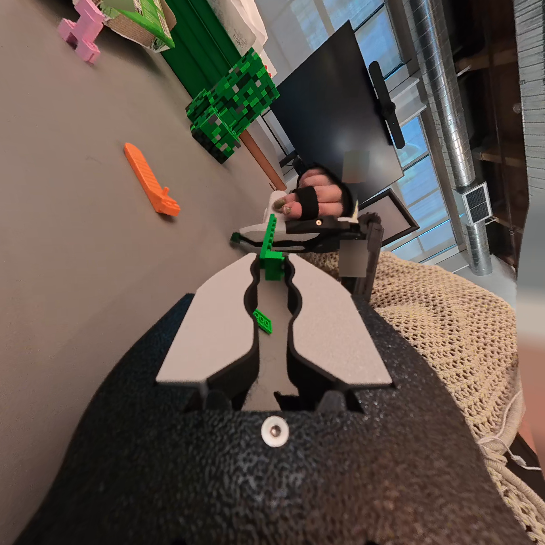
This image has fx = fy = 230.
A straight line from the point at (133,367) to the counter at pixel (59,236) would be 3.5 inches long.
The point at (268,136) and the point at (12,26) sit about 162.7 inches from each other.
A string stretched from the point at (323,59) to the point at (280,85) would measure 17.9 inches.
